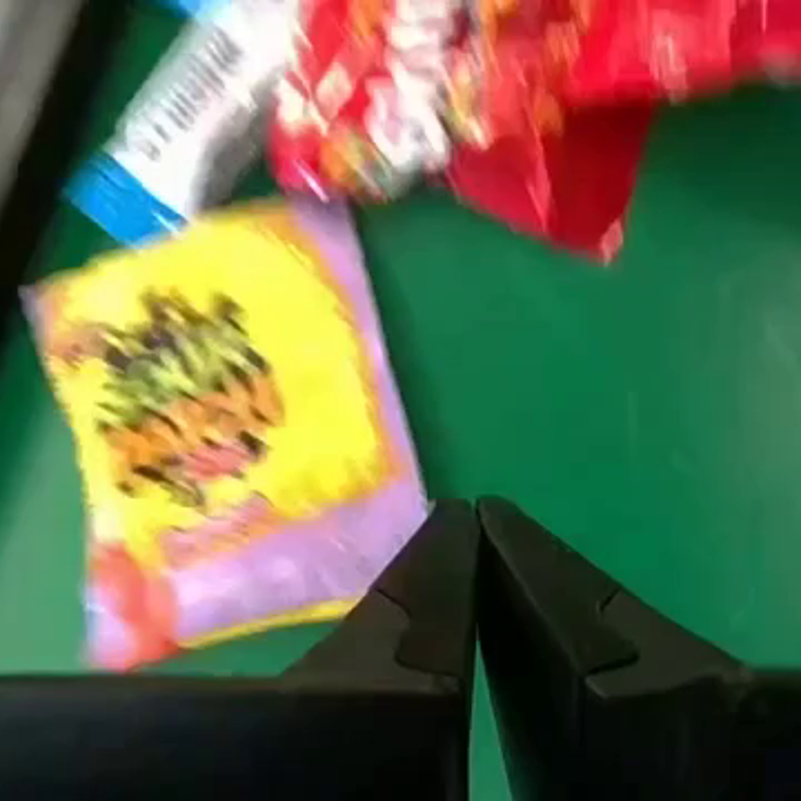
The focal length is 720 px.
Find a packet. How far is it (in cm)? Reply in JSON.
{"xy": [214, 357], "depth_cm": 13.7}
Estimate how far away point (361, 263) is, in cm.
13.8
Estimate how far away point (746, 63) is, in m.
0.101
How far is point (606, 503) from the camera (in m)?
0.124
